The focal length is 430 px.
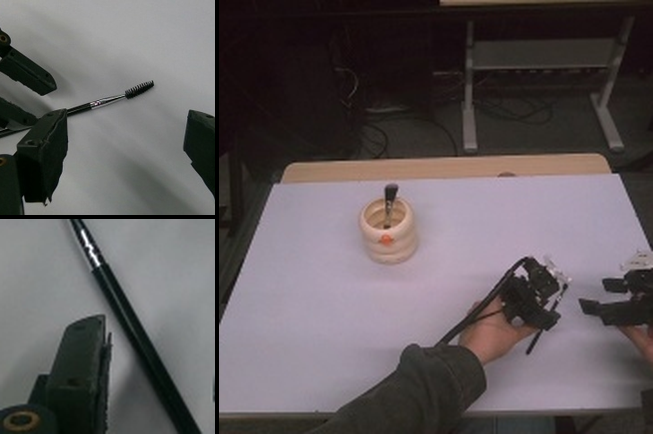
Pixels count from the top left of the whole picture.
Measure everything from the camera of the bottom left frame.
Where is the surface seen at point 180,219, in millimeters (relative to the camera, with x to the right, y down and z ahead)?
(25, -36, 144)

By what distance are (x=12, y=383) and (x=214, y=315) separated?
0.212ft

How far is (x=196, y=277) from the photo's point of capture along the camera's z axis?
138 millimetres

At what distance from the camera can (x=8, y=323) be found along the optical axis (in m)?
0.13

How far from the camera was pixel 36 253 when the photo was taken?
0.14m

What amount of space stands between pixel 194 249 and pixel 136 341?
38 millimetres

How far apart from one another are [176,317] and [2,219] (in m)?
0.07

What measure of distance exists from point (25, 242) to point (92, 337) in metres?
0.06

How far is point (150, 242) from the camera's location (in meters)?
0.14

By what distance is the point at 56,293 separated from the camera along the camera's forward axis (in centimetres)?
13.5

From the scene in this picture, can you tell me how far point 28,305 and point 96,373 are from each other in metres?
0.06

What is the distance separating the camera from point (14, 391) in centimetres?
12.6

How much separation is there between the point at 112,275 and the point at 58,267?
1.7 cm

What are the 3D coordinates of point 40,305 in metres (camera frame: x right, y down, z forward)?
(-0.020, -0.006, 0.134)

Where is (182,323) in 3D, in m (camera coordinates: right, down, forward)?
(0.023, -0.001, 0.134)

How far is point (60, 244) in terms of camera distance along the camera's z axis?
14.0cm

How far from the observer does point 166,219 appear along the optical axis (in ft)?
0.47

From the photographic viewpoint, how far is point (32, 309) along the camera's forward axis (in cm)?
13.4
